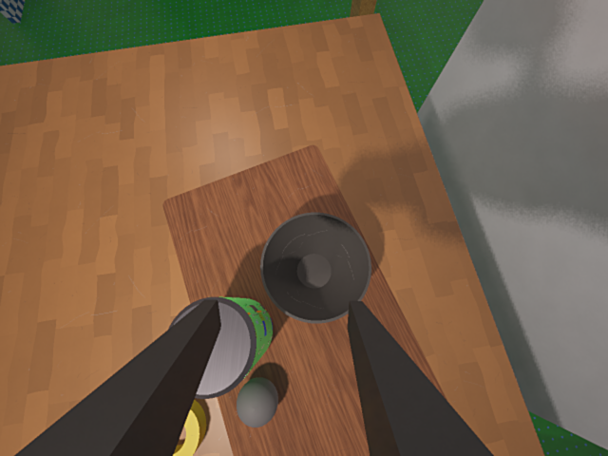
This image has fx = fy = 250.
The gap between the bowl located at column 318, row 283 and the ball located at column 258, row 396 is 7.8 centimetres.
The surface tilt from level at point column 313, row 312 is 61°.
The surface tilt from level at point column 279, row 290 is 60°.
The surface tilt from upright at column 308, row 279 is 89°.
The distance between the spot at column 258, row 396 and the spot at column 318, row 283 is 13.2 centimetres.
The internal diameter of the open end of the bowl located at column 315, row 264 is 11.1 centimetres.
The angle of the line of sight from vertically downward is 16°.
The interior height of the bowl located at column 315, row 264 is 5.5 centimetres.
